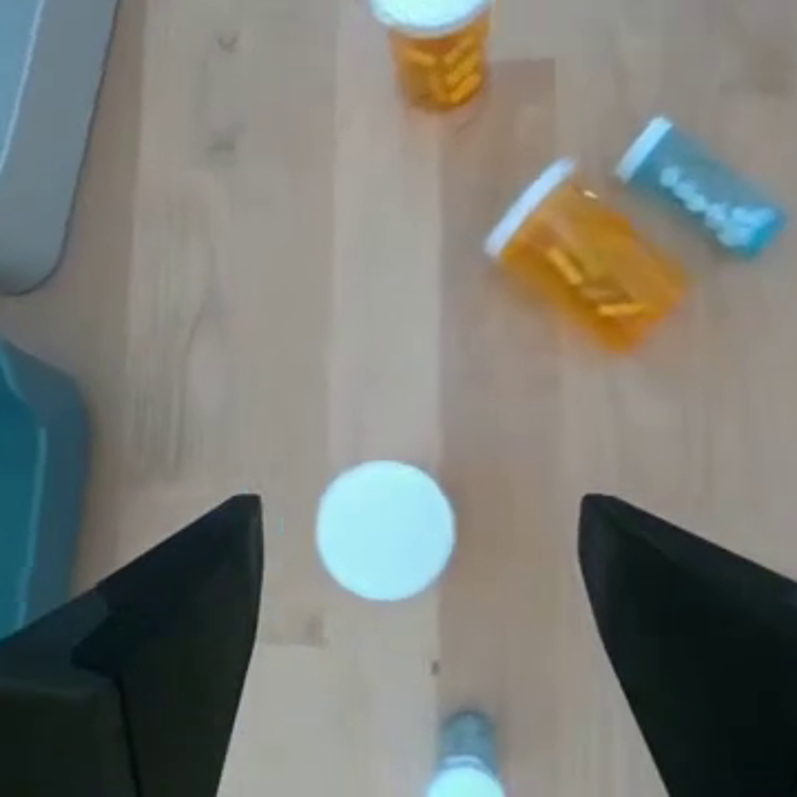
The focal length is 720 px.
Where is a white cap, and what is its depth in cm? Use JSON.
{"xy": [386, 532], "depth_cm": 22.9}
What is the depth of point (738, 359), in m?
0.280
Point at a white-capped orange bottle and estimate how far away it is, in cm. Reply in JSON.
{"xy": [435, 43], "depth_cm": 25.7}
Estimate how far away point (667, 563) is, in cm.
8.1
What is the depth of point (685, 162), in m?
0.271
